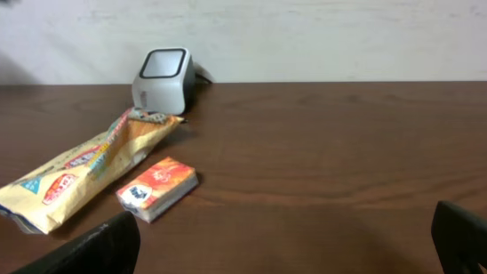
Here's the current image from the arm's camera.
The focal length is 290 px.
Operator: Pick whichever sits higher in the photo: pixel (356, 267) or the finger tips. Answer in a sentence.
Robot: The finger tips are higher in the photo.
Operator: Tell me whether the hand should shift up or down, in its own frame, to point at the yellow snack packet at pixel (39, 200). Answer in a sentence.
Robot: In gripper coordinates, pointing straight at the yellow snack packet at pixel (39, 200) requires the gripper to move down.
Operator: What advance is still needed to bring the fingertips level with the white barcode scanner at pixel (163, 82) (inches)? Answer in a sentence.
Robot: Counting only the direction the gripper points, the white barcode scanner at pixel (163, 82) is ahead of the jaw tips by 15.4 in.
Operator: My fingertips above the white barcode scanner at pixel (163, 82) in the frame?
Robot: No.
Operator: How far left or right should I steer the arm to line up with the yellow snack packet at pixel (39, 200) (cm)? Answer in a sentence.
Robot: With respect to the gripper tips, the lateral displacement of the yellow snack packet at pixel (39, 200) is 23.9 cm to the left.
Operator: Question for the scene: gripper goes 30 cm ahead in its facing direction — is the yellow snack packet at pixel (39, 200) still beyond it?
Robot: No.
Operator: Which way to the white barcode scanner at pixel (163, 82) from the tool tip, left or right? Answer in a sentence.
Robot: The white barcode scanner at pixel (163, 82) is positioned to the gripper's left.
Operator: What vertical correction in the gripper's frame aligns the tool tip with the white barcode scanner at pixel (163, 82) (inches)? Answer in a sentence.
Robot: For the arm to point straight at the white barcode scanner at pixel (163, 82), its up/down shift in the gripper's own frame is 2.2 in down.
